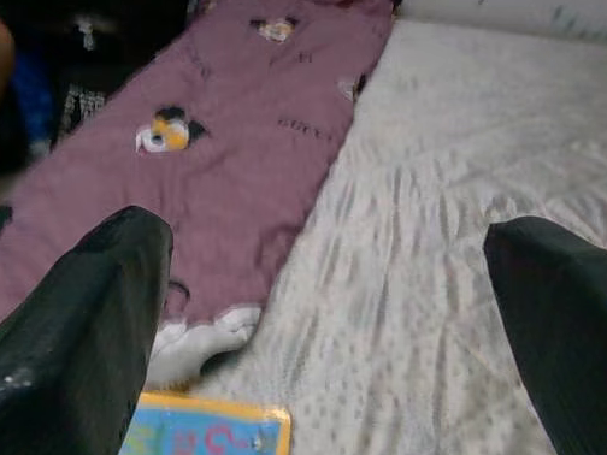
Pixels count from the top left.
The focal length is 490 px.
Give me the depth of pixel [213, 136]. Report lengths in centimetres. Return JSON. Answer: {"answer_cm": 77.9}
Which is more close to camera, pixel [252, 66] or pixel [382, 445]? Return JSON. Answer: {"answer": "pixel [382, 445]"}
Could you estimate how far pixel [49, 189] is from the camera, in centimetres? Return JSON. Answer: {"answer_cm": 66.6}
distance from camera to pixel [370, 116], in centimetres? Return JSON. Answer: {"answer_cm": 89.2}
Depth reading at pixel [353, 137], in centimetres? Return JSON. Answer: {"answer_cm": 83.4}
